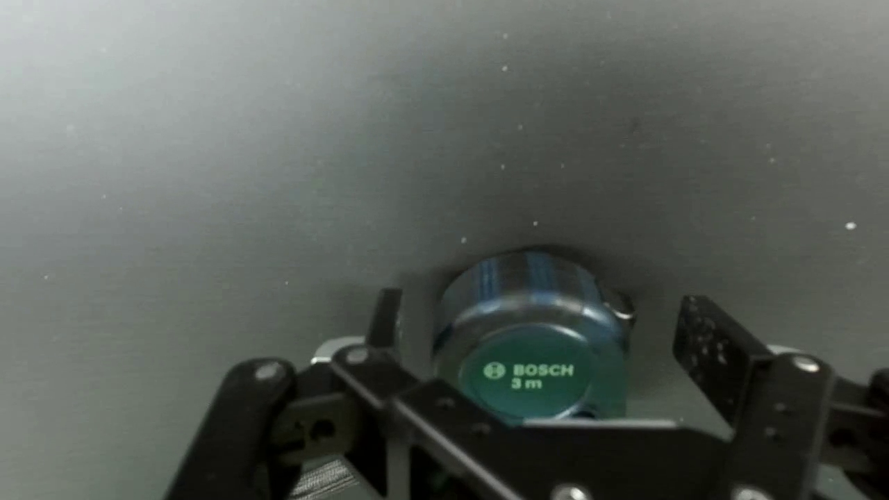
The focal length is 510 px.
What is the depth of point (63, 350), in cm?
19.9
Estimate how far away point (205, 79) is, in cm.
15.1
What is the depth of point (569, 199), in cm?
16.2
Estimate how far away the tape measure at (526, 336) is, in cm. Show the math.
True size ≈ 5.6 cm
Endpoints: (436, 328), (627, 345)
Size in the image = √((627 - 436)² + (345 - 328)²) = 192 px
Depth = focal length × true size / size in the image = 510 × 5.6 / 192 = 14.9 cm
